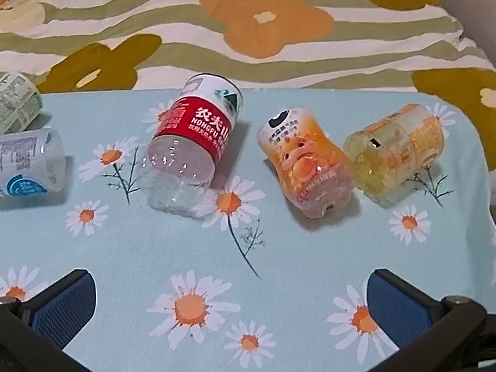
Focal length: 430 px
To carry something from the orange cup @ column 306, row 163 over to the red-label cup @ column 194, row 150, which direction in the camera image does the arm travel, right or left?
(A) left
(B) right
A
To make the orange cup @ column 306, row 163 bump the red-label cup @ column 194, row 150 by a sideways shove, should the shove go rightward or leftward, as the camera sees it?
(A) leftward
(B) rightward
A
